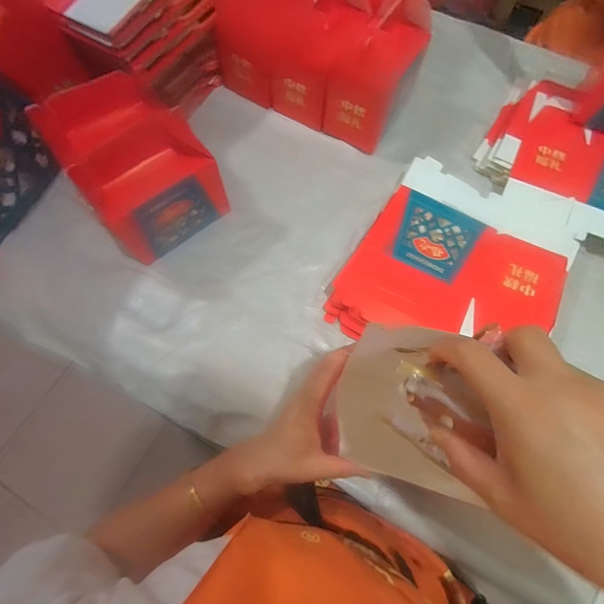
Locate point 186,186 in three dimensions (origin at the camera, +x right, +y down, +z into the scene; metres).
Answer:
(-0.157, -0.157, 0.448)

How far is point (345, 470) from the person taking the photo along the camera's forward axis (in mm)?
330

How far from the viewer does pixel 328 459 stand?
332mm

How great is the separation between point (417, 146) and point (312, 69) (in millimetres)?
229

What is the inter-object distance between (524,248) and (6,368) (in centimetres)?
148.2

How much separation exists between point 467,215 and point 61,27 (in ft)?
2.221

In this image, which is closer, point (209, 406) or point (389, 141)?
point (209, 406)

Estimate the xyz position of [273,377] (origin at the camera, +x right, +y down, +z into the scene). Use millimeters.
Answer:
(-40, 106, 463)

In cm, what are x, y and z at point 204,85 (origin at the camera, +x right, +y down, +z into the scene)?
(-18.4, -41.2, 62.5)

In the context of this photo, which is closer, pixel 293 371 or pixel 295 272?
pixel 293 371

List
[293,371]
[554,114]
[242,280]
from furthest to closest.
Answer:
[554,114] > [242,280] > [293,371]

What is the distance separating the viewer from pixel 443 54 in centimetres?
66.7

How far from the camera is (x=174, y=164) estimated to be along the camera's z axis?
0.445 m

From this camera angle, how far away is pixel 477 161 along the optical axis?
58.2 cm

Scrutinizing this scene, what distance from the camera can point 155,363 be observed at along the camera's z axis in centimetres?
46.3

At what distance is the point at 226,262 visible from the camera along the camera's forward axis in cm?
52.3

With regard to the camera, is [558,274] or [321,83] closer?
[558,274]

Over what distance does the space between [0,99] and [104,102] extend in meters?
0.116

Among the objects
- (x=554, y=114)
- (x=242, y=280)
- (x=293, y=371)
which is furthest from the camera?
(x=554, y=114)

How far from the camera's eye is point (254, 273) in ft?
1.687

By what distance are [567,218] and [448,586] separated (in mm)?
532

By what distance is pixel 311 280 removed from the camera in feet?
1.668

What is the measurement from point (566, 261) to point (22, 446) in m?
1.642
